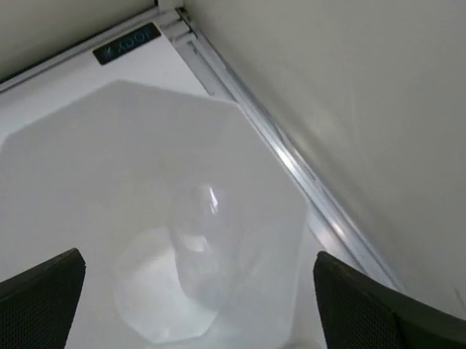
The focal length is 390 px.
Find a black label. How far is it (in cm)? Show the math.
Position in the image: (116, 48)
Edge pixels: (97, 58), (156, 28)
Size in the image = √((156 - 97)² + (58 - 28)²) = 66 px
True size ≈ 10.9 cm
Depth = focal length × true size / size in the image = 390 × 10.9 / 66 = 64.4 cm
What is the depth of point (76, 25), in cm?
59.7
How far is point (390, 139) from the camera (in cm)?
42.3
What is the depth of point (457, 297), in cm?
46.6
